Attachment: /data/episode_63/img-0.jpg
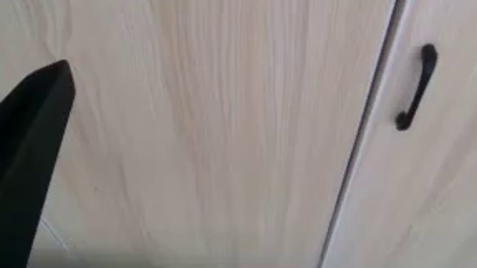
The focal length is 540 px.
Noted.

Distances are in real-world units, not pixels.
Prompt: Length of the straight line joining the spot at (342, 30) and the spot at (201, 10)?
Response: Around 13.6 cm

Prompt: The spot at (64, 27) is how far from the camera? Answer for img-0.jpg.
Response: Around 50.1 cm

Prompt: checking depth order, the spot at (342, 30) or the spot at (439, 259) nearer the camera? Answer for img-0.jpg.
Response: The spot at (342, 30)

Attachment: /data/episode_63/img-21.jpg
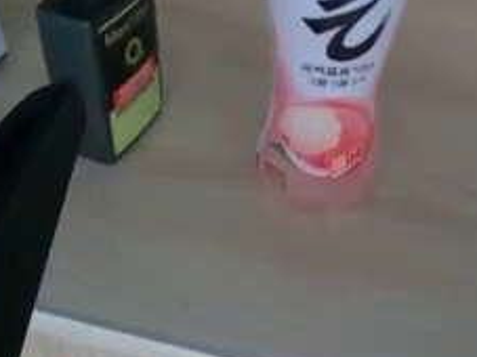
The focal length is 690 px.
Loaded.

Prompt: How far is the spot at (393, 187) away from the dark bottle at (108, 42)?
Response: Around 18.3 cm

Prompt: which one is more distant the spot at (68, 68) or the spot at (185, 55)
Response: The spot at (185, 55)

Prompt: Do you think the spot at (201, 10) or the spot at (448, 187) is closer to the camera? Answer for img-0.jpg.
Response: The spot at (201, 10)

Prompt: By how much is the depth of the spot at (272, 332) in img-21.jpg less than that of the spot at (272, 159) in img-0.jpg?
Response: 40.0 cm

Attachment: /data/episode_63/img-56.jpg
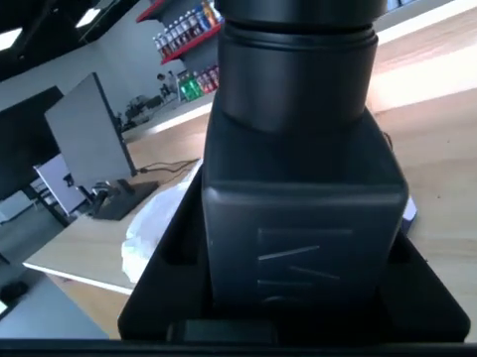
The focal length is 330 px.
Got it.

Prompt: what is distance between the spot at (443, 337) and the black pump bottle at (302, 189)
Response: Around 4.3 cm

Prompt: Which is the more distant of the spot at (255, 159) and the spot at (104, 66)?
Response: The spot at (104, 66)

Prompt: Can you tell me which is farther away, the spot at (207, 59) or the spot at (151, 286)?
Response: The spot at (207, 59)

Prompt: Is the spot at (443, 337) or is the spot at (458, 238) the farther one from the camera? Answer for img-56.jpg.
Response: The spot at (458, 238)

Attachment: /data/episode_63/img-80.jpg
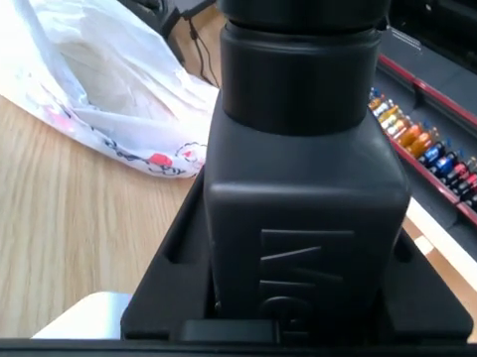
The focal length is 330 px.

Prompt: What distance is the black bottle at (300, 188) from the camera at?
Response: Around 5.8 cm

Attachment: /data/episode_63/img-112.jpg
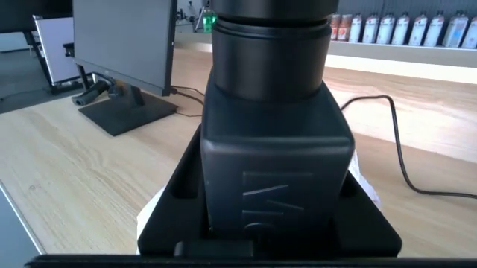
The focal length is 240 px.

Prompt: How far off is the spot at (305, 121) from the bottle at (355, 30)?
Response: Around 173.8 cm

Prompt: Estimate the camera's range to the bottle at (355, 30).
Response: Around 150.7 cm

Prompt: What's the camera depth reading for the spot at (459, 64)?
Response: Around 32.5 cm

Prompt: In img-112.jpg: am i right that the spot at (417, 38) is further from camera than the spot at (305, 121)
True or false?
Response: True

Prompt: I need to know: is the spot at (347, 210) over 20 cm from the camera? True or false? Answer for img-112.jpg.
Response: False

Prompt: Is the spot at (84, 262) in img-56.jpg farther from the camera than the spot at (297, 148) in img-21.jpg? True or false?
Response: True

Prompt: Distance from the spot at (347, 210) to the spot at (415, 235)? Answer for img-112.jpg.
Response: Around 32.0 cm

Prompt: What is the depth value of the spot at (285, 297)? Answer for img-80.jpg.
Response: Around 7.2 cm

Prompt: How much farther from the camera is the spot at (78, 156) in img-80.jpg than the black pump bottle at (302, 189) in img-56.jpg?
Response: 22.8 cm

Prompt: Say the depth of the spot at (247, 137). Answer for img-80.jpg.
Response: Around 6.8 cm

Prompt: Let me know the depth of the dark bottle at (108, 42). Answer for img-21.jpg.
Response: Around 35.4 cm

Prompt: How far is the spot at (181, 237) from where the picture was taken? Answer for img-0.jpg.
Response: Around 101.2 cm

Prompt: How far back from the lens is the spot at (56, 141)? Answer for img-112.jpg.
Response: Around 52.6 cm

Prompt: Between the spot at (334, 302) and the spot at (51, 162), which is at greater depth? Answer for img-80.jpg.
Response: The spot at (51, 162)

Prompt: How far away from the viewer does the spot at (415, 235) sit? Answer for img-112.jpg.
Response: Around 31.0 cm

